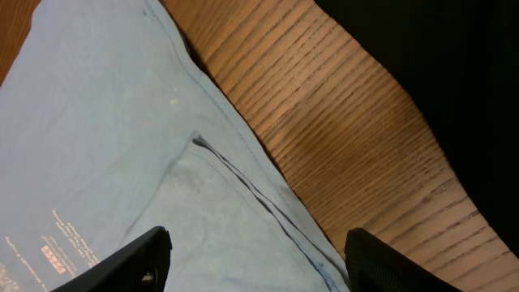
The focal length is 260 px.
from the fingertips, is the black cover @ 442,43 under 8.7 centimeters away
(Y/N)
N
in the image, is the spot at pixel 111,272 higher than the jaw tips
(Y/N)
N
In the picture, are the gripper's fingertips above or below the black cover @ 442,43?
below
